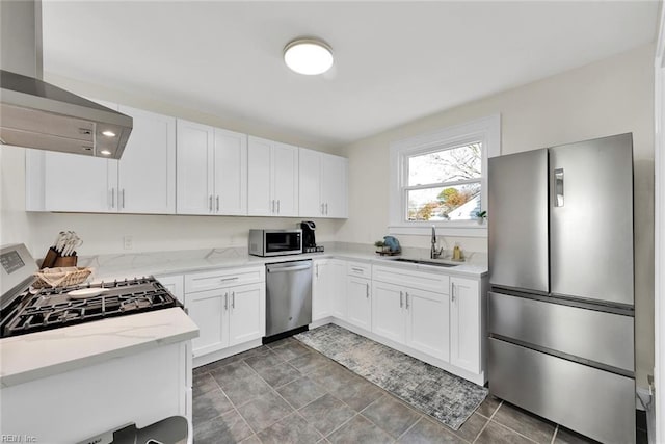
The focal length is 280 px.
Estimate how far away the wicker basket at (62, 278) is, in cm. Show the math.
Edges: (34, 276), (91, 274)
Actual size ≈ 34.3 cm
Apparent size = √((91 - 34)² + (276 - 274)²) = 57 px
Distance from the camera = focal length · actual size / apparent size = 280 · 34.3 / 57 = 168.5 cm
